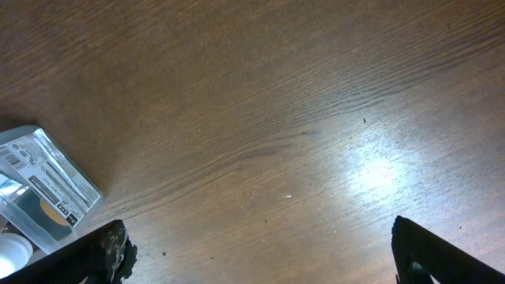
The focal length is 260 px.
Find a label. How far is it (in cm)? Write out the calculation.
Location: (30, 153)
Endpoints: (17, 139), (88, 211)
Span in pixels = √((88 − 17)² + (211 − 139)²) = 101 px
Real span ≈ 9.1 cm
Distance from the camera = focal length × real span ÷ span in pixels = 260 × 9.1 ÷ 101 = 23.4 cm
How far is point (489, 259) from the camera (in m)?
0.373
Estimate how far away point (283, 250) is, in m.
0.342
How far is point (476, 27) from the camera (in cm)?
25.6
